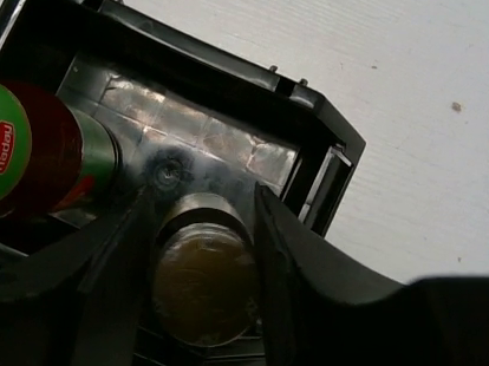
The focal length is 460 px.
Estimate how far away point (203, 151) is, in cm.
27.0
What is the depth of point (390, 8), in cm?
28.0
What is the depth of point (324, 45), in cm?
27.7
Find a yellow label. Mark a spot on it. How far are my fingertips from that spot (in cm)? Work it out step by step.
Where the fingertips would meet: at (202, 196), depth ≈ 14.9 cm
Yellow label: at (202, 282), depth ≈ 11.3 cm
Forward = object depth − fingertip depth = 11.3 − 14.9 = -3.6 cm
Right of the fingertips ≈ 0.1 cm
Down from the fingertips ≈ 1.7 cm
Distance = √(forward² + right² + down²) = √((-3.6)² + 0.1² + 1.7²) = 4.0 cm
